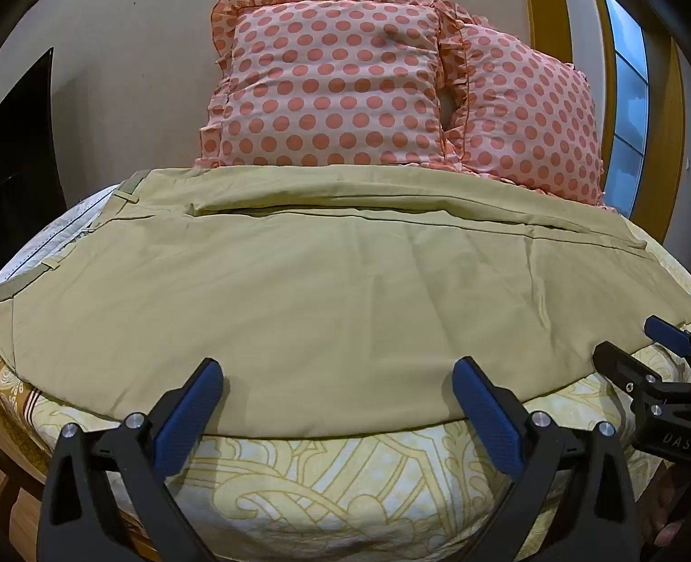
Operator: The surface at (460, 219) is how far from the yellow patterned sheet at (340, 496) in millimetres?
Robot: 264 millimeters
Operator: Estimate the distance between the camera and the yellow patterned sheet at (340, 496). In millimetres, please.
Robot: 73 millimeters
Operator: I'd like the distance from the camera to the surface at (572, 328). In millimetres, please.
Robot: 132 millimeters
